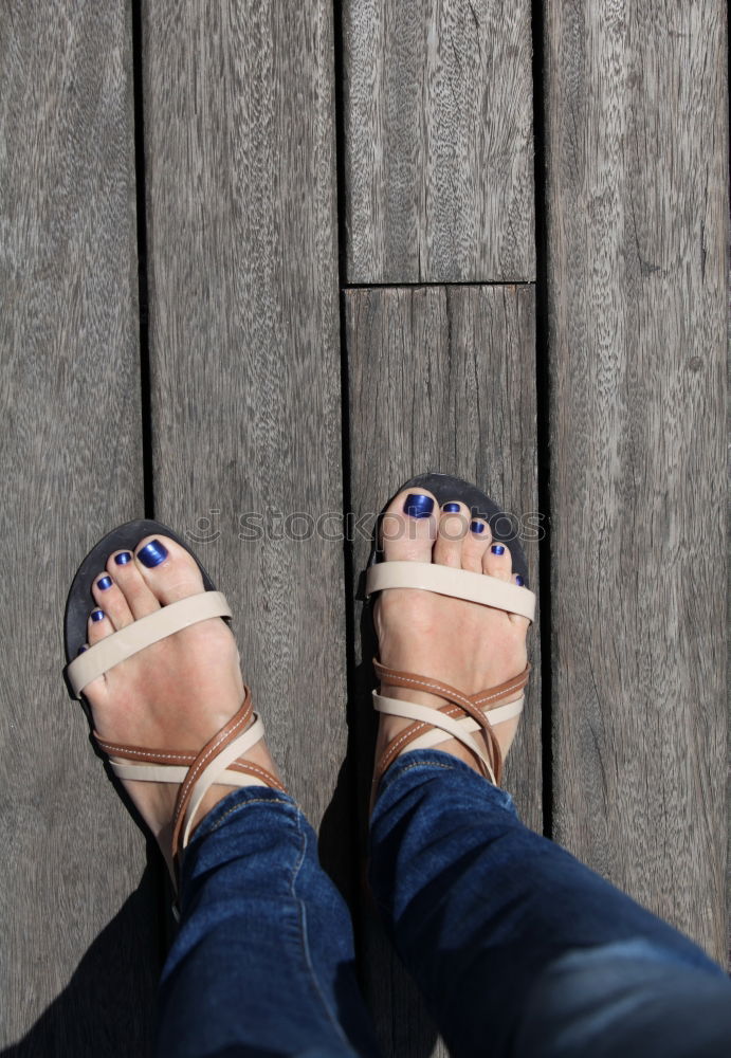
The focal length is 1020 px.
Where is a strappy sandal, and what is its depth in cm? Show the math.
Pixel: (136, 640)
Edges: (102, 542), (175, 885)
Size in pixels = √((175 - 102)² + (885 - 542)²) = 351 px
Actual size ≈ 20.0 cm
Distance = focal length · actual size / size in pixels = 1020 · 20.0 / 351 = 58.1 cm
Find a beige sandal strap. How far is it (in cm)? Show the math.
Pixel: (452, 585)
Edges: (369, 568), (534, 600)
Size in pixels = √((534 - 369)² + (600 - 568)²) = 168 px
Actual size ≈ 9.9 cm
Distance = focal length · actual size / size in pixels = 1020 · 9.9 / 168 = 60.1 cm
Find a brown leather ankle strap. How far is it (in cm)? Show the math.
Pixel: (196, 763)
Edges: (105, 752), (266, 769)
Size in pixels = √((266 - 105)² + (769 - 752)²) = 162 px
Actual size ≈ 9.1 cm
Distance = focal length · actual size / size in pixels = 1020 · 9.1 / 162 = 57.3 cm
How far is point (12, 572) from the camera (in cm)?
58.2
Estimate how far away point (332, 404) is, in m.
0.588
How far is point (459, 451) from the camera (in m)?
0.596
